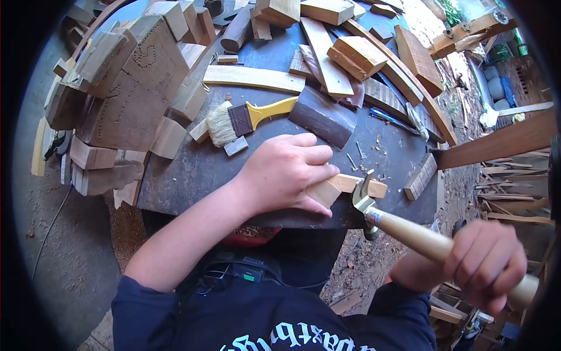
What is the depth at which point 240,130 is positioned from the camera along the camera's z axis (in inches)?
9.41

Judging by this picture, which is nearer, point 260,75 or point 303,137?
point 303,137

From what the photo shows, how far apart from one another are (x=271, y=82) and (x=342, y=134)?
136mm

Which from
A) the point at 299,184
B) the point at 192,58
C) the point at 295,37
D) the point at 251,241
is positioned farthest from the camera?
the point at 251,241

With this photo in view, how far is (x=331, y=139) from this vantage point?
26.8 cm

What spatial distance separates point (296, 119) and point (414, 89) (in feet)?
0.86

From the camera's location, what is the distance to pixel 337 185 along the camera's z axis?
9.88 inches

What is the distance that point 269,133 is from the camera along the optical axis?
0.851 ft

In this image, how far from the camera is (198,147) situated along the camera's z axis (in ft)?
0.79

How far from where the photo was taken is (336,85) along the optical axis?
0.23 metres

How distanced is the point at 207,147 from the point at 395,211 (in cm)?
34.6

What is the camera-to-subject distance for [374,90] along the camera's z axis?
26.8 centimetres

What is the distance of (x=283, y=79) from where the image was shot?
0.25 meters

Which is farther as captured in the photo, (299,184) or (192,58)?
(192,58)

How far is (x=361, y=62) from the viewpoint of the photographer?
20.9 cm

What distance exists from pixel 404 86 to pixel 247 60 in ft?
0.98

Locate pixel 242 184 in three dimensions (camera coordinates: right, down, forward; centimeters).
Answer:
(-5.5, 0.6, 21.1)

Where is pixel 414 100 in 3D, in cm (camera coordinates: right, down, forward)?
(25.1, -15.7, 26.6)

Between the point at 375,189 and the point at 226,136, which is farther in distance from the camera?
the point at 375,189

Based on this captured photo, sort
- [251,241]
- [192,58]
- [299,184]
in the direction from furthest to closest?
[251,241] > [192,58] > [299,184]

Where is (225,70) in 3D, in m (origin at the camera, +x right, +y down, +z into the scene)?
(-0.100, -0.173, 0.236)

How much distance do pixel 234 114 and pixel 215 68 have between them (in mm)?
103

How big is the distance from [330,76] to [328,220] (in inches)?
8.80
